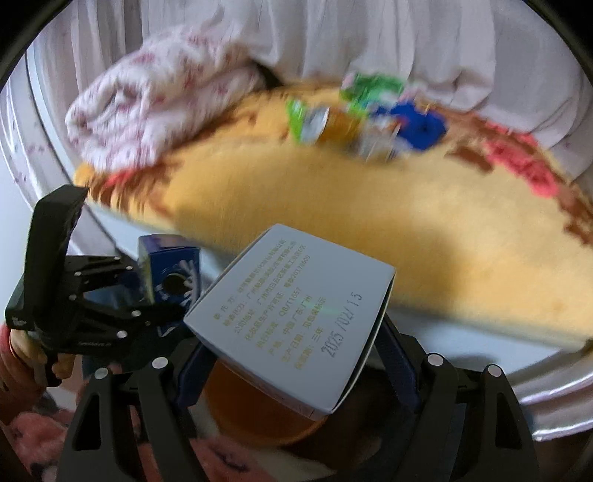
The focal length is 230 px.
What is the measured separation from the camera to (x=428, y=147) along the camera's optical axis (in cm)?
29.0

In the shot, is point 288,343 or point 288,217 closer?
point 288,343

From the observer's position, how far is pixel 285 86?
624mm

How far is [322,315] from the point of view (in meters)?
0.07

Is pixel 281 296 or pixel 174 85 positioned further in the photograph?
pixel 174 85

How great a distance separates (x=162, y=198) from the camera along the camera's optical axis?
0.892 feet

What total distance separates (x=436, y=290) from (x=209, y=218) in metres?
0.24

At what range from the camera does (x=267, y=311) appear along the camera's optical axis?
7.5cm

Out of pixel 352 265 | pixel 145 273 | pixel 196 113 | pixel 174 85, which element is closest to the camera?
pixel 352 265

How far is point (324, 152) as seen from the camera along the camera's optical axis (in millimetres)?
274

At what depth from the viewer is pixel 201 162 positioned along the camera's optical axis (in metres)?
0.31

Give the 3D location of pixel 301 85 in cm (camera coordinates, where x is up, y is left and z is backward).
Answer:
(56.3, -1.0, -59.3)

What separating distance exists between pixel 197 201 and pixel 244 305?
22.2cm

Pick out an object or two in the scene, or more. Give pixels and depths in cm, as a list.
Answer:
- white floral cloth (156, 111): 35.5 cm
- pale grey printed box (293, 315): 7.4 cm
- yellow blanket (334, 208): 20.0 cm

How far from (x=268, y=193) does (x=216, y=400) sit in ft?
1.15

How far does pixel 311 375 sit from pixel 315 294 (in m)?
0.03

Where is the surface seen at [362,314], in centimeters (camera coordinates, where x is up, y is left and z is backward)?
(-2.0, -2.2, -7.4)

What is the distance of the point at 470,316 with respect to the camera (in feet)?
0.49
